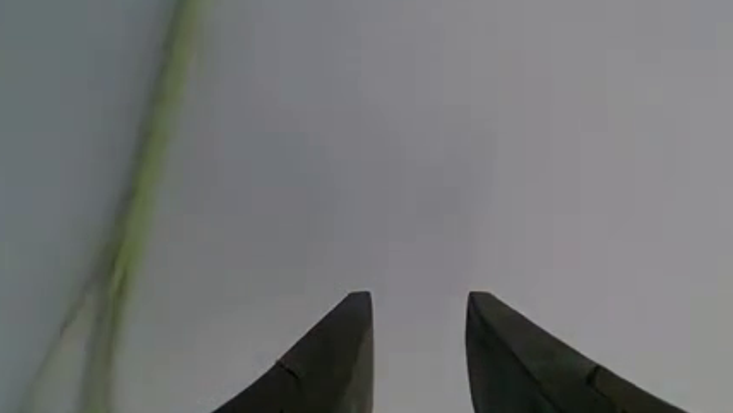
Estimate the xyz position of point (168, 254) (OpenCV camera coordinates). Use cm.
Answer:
(-6.3, 1.5, 17.6)

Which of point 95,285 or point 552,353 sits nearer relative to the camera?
point 552,353

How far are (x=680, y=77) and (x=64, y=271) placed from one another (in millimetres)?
205

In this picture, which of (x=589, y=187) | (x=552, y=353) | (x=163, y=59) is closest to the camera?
(x=552, y=353)

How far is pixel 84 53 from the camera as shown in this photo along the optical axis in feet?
0.512

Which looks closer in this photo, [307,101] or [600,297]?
[307,101]

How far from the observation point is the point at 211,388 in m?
0.192

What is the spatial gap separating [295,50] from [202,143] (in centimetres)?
3.9

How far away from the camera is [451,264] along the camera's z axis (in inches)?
7.30

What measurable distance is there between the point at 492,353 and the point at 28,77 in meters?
0.148

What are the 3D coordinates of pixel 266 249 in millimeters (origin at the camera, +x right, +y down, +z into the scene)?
(-32, 14, 178)

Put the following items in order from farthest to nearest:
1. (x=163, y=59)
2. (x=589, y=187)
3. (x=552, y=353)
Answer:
(x=589, y=187) → (x=163, y=59) → (x=552, y=353)

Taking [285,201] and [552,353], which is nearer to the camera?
[552,353]

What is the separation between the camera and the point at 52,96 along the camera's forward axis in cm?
15.9

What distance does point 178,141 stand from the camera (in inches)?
6.52

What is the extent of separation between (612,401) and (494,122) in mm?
120

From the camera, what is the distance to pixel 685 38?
0.169m

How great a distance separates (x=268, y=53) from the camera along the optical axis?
160 mm

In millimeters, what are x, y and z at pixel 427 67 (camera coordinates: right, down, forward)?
(18, -41, 165)

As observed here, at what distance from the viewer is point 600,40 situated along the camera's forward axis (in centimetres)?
16.7

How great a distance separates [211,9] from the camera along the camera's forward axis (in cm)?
15.5

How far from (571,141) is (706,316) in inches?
3.54

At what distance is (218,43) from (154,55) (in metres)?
0.018
